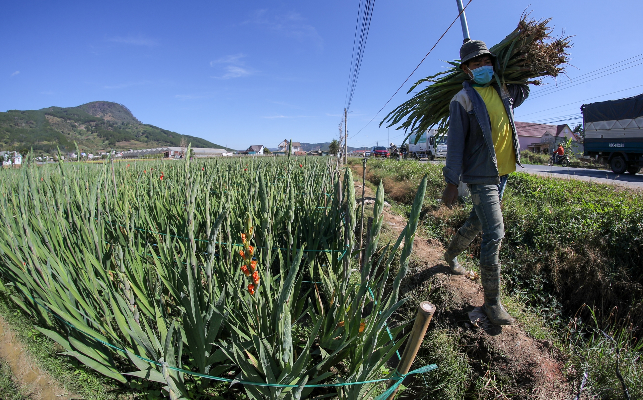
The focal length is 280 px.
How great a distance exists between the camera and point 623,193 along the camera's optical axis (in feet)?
10.2

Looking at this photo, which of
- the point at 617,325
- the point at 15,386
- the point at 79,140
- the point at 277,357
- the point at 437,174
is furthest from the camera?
the point at 79,140

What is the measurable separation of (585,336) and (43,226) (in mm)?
3906

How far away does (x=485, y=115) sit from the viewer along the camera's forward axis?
5.44 feet

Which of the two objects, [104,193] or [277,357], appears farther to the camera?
[104,193]

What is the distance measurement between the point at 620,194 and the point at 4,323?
5.69m

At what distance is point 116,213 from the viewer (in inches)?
94.1

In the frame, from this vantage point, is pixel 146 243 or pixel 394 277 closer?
pixel 146 243

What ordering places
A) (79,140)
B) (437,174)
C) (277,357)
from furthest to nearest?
(79,140), (437,174), (277,357)

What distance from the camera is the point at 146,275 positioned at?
154 centimetres

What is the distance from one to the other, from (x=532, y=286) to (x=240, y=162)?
665 cm

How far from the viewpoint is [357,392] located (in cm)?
94

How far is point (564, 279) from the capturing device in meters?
2.38

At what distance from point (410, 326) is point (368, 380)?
1077 millimetres

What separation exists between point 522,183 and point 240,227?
4339mm

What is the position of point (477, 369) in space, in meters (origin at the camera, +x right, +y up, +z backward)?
(0.92, -1.00, -1.63)

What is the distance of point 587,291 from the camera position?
2.25 m

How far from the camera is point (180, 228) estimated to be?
2195 mm

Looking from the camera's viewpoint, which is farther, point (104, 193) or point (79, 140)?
point (79, 140)

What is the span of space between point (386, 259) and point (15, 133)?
4575 inches

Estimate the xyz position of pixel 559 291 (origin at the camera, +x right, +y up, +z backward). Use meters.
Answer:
(1.98, -0.76, -2.31)

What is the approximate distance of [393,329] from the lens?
46.9 inches

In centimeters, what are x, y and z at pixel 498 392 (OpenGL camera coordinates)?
(95, -103, -149)
